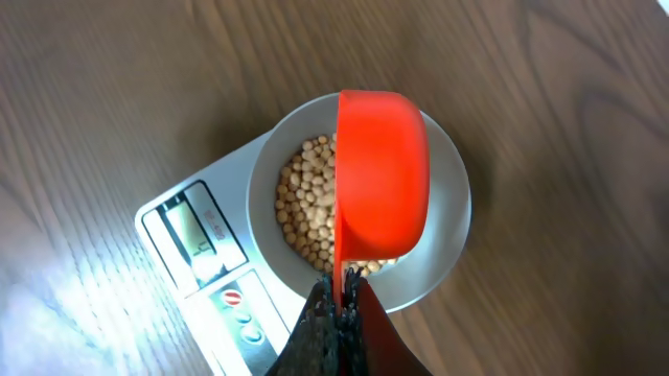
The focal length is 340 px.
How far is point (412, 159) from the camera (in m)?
0.09
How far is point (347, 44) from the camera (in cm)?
27.6
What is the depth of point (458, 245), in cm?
17.8
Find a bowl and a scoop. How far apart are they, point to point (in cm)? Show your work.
Bowl: pixel (405, 280), depth ≈ 19.3 cm
Scoop: pixel (382, 155), depth ≈ 9.0 cm
Offset in the image plane ≈ 6.8 cm
Depth offset = 19.3 − 9.0 = 10.3 cm
Straight-line distance = √(offset in the image plane² + depth offset²) = √(6.8² + 10.3²) = 12.3 cm
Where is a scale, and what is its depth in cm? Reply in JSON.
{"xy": [240, 307], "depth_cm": 23.4}
